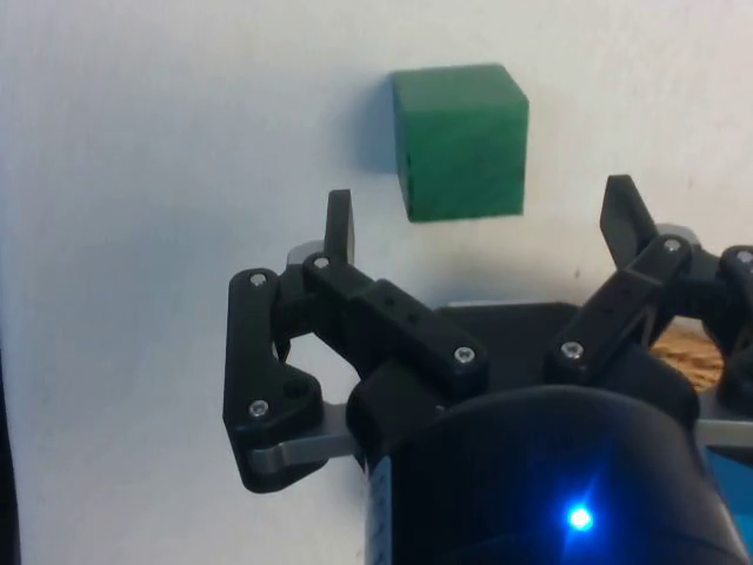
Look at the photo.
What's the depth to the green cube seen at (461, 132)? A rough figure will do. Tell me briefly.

Close to 281 mm.

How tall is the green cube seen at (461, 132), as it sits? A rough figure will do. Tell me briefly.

Its top is 51 mm up.

